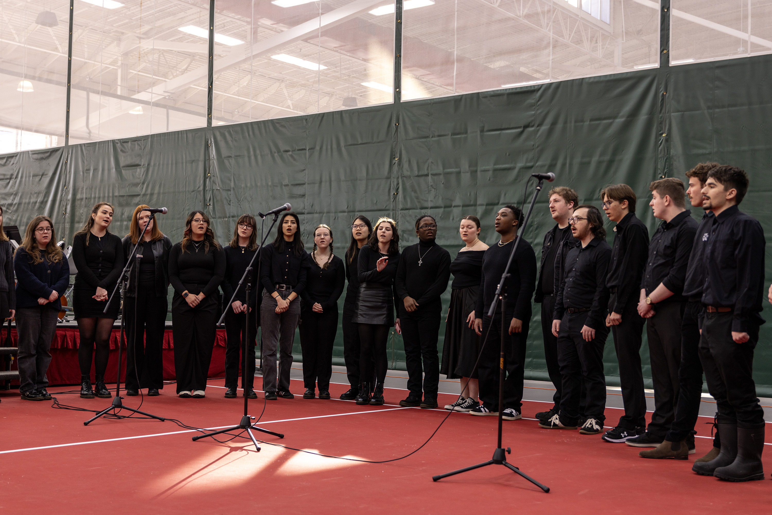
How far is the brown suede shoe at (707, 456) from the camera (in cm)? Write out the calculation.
Edge pixels: (697, 463), (717, 447)
Actual size across the line of sight ≈ 12.7 cm
Apparent size = √((717 - 697)² + (463 - 447)²) = 26 px
Focal length ≈ 700 px
Distance from the camera = focal length · actual size / apparent size = 700 · 12.7 / 26 = 341.9 cm
